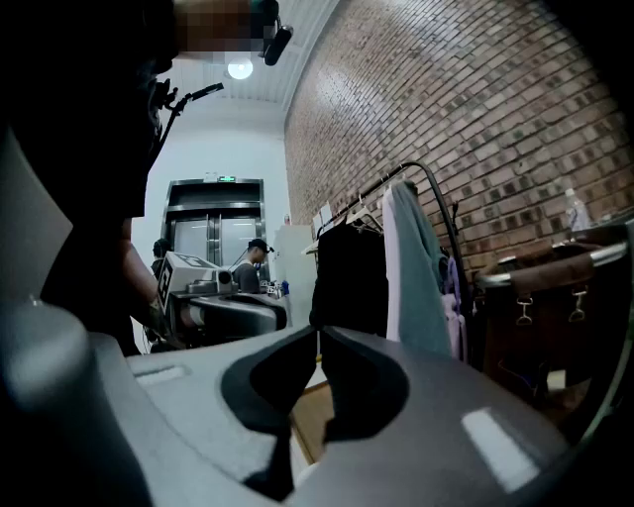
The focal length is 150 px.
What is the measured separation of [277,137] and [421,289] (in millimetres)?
4340

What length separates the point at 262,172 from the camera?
2836 millimetres

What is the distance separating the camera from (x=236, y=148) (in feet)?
8.829

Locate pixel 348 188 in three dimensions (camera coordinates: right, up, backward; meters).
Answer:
(0.252, 0.572, -1.249)

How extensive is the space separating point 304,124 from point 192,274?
285.9 centimetres

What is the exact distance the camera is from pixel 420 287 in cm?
31.1

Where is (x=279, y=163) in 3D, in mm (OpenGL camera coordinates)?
(-893, 2024, -3036)

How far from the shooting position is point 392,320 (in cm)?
38.7

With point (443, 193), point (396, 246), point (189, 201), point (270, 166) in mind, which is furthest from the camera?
point (270, 166)

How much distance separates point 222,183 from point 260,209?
922 millimetres

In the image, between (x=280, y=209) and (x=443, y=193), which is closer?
(x=443, y=193)

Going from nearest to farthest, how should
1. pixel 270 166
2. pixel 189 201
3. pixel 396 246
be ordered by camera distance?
pixel 396 246 → pixel 189 201 → pixel 270 166

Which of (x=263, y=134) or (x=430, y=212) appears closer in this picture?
(x=430, y=212)

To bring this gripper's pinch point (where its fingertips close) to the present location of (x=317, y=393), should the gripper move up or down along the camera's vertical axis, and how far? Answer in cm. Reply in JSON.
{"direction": "down", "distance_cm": 49.5}

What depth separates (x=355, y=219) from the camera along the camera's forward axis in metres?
0.711

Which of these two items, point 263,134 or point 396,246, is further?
point 263,134

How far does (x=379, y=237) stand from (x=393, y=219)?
0.474 metres

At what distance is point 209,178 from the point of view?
235.7cm

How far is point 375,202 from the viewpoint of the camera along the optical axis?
97.5 centimetres

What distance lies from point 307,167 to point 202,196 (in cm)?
210.0

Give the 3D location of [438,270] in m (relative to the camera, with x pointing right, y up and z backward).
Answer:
(0.408, -0.059, -0.436)

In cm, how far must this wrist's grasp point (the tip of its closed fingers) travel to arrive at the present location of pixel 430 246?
50.5

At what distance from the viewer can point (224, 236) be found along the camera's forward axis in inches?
98.76

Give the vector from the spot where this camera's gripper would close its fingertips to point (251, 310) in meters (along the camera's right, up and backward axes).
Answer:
(-0.055, 0.001, -0.018)

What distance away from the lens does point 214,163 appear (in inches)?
96.17

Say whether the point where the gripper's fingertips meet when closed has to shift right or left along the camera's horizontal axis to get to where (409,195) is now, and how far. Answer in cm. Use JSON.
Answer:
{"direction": "right", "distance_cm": 30.2}

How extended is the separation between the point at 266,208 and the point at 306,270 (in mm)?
1652
